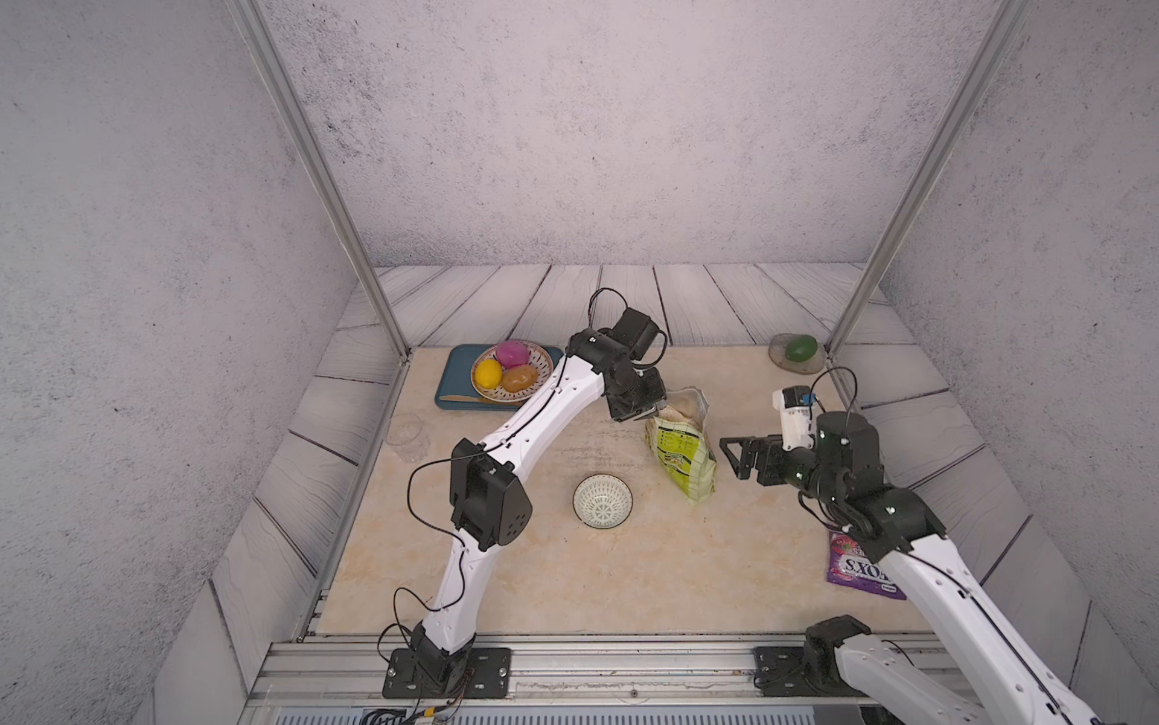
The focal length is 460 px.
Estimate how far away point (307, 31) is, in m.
0.742
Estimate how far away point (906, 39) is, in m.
0.753
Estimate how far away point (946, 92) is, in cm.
81.0
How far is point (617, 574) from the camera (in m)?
0.857
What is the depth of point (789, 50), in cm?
76.4
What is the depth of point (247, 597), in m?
0.712
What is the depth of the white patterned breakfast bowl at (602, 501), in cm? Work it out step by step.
True size ≈ 11.8 cm
Edges: (581, 522), (623, 480)
Size in the image = √((623 − 581)² + (522 − 480)²) = 59 px
Distance from the camera = focal length × true size / size in the image = 460 × 11.8 / 59 = 92.0 cm
